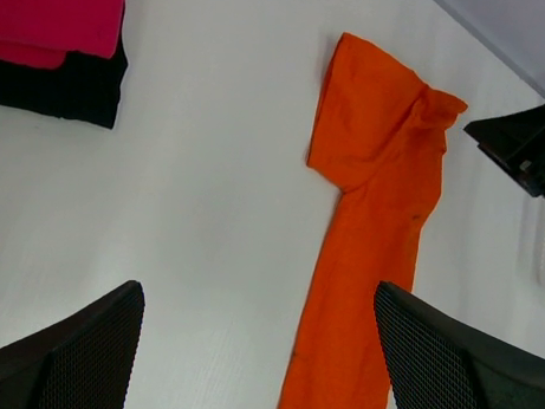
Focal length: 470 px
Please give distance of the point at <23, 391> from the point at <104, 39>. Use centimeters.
32.4 centimeters
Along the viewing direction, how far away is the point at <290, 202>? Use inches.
20.3 inches
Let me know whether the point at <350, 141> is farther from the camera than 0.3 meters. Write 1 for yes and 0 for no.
1
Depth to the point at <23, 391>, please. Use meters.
0.072 meters
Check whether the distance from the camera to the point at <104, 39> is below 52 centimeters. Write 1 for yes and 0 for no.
1
